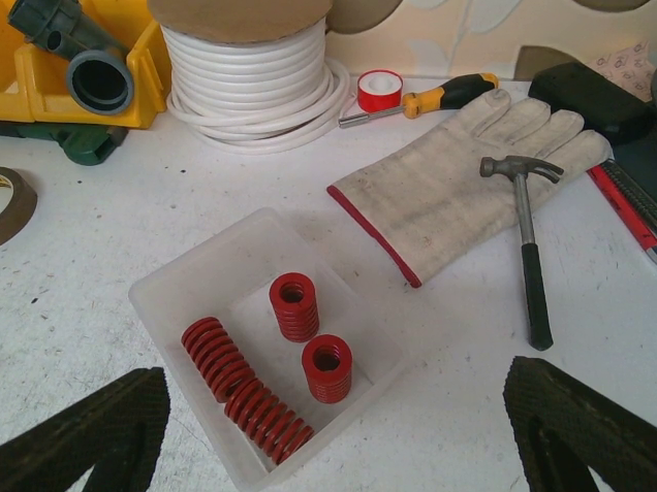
Measured from the camera, the closer of the hammer at (x=527, y=246) and the glove at (x=462, y=183) is the hammer.
In the comparison between pixel (x=84, y=168) and pixel (x=242, y=21), the closer to the camera is pixel (x=242, y=21).
Between pixel (x=496, y=248) and pixel (x=600, y=20), the nearer to the camera turns out to be pixel (x=496, y=248).
Of pixel (x=52, y=207) and pixel (x=28, y=310), the lower depth value goes to pixel (x=28, y=310).
Pixel (x=331, y=218) sits 36.5cm from the camera.
